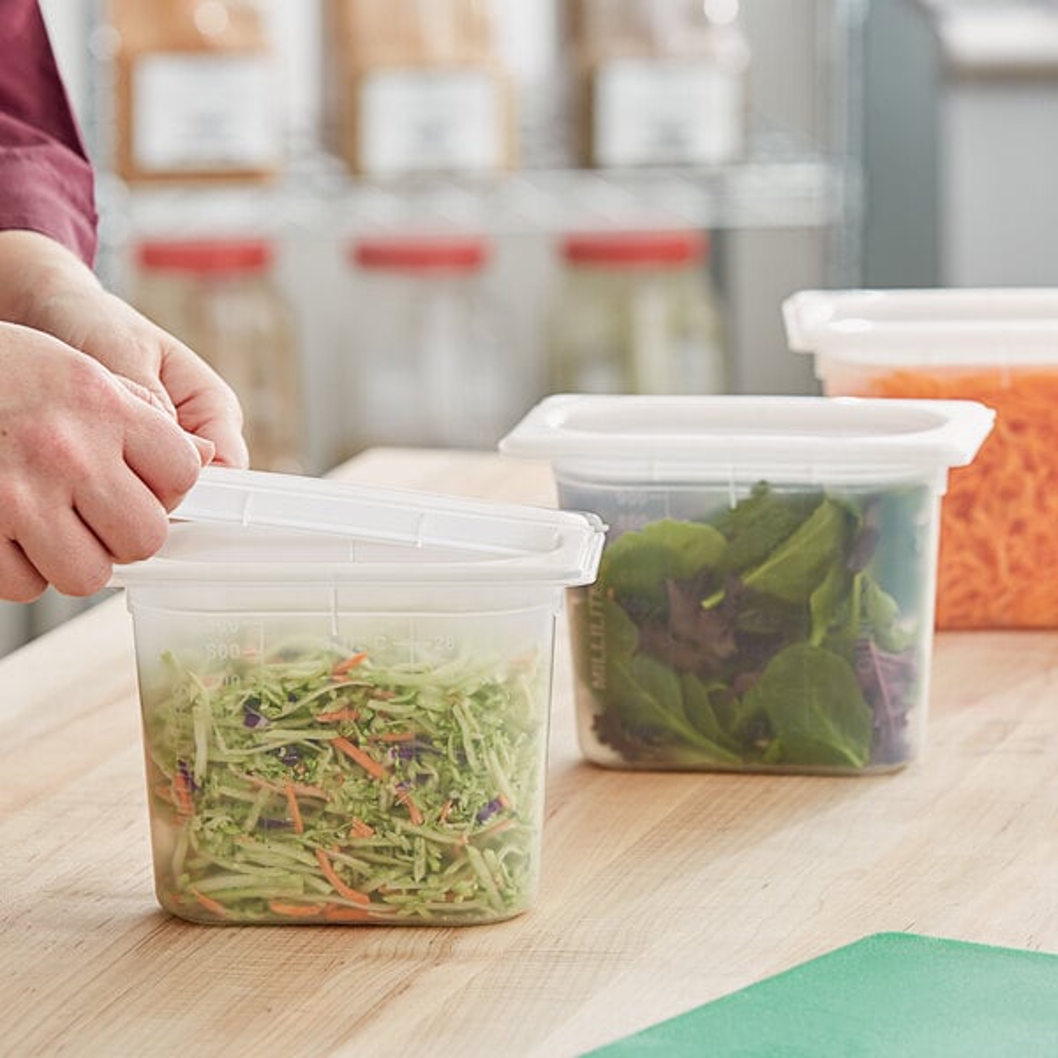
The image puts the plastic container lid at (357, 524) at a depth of 0.79m.
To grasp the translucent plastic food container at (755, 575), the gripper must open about 0.12m.
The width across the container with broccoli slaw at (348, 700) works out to 0.10m.
